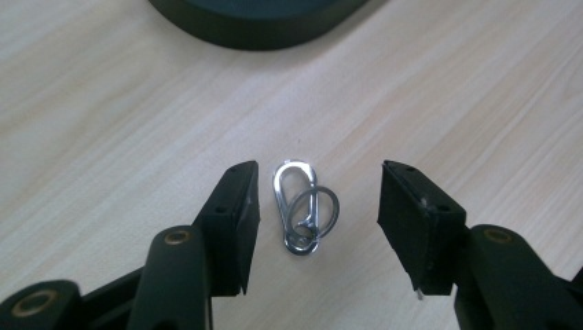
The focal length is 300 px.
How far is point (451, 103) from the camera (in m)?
0.177
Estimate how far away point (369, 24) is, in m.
0.179
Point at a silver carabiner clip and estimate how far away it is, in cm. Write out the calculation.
Pixel: (303, 241)
Edges: (298, 160), (317, 248)
Apparent span = √((317 − 298)² + (248 − 160)²) = 90 px
Physical span ≈ 4.6 cm
Depth = focal length × physical span ÷ apparent span = 300 × 4.6 ÷ 90 = 15.3 cm
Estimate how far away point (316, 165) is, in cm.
16.1
